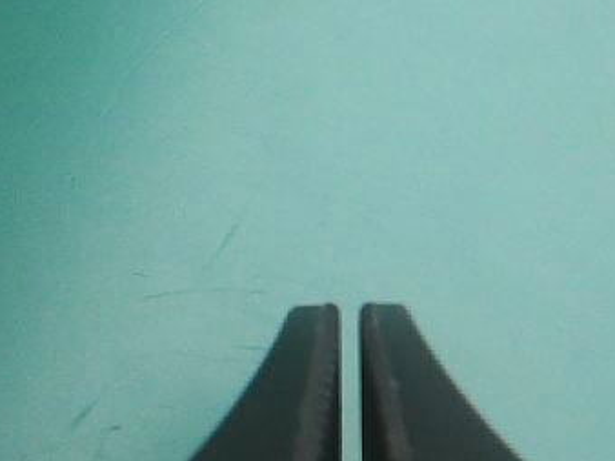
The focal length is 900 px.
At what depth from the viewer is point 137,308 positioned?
353 millimetres

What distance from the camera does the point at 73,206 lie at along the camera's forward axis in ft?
1.172

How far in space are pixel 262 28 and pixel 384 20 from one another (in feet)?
0.177

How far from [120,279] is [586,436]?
19.3 centimetres

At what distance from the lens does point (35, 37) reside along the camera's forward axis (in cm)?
36.7

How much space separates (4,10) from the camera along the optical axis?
0.368m

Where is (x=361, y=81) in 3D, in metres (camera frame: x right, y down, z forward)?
(0.023, -0.064, 0.380)

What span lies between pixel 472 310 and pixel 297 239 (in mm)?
76

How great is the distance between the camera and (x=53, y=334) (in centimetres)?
34.8

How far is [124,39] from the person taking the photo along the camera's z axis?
371 mm

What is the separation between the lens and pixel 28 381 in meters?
0.344

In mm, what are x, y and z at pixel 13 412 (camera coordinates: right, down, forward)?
(-107, 65, 341)

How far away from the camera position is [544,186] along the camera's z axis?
1.251 feet

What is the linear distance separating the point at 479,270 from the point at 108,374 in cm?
15.2

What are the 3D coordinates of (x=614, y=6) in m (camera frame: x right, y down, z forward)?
(0.140, -0.102, 0.400)

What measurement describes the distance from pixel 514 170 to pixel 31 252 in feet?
0.652

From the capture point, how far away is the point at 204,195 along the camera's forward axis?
0.364m

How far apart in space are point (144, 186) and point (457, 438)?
288 mm
